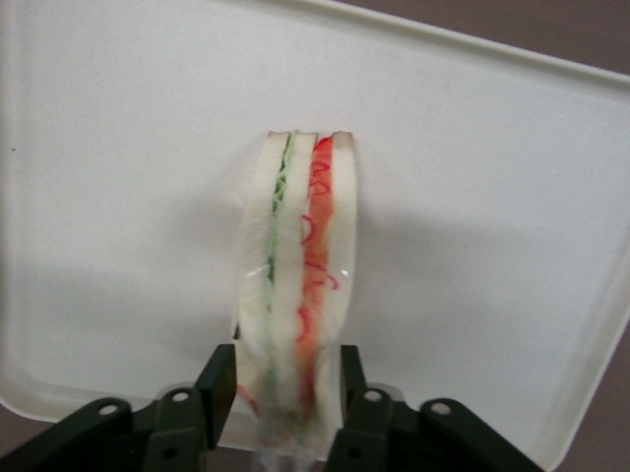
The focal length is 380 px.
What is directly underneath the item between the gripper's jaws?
A white tray
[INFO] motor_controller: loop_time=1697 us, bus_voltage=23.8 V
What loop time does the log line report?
The log line reports a loop time of 1697 us.
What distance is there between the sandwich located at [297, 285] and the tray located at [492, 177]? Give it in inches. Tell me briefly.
I'd say 5.3 in.
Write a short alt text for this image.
Black gripper jaws on either side of a wrapped sandwich in a white tray.
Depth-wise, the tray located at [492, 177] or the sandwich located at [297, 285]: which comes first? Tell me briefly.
That would be the sandwich.
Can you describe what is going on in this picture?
A wrapped sandwich with white bread and green and reddish-orange fillings lies in a pale, shallow tray. Two black gripper jaws reach in from the bottom of the view, one on each side of its lower end. A brownish surface shows around the edges of the tray.
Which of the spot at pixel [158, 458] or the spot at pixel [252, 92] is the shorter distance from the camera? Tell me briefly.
Looks like the spot at pixel [158, 458].
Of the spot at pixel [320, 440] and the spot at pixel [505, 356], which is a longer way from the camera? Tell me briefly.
My answer is the spot at pixel [505, 356].
